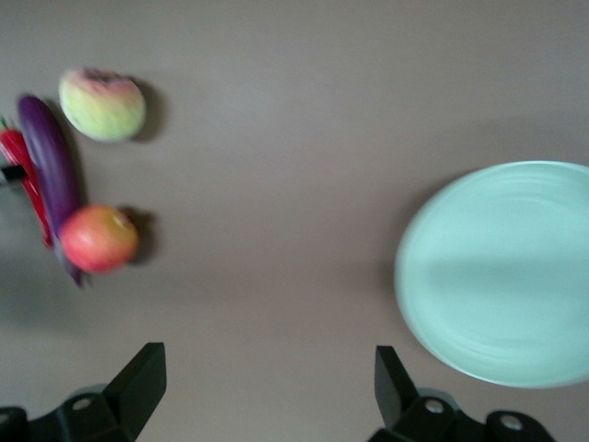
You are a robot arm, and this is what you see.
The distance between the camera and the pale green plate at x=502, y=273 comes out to 35.4 cm.
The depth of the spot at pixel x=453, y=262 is 36.2 cm.
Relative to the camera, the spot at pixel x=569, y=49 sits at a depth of 30.6 cm.
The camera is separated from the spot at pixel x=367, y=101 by 35.5 cm.
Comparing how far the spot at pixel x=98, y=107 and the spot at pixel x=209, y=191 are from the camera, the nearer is the spot at pixel x=98, y=107.
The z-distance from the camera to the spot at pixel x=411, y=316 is 37.3 cm.
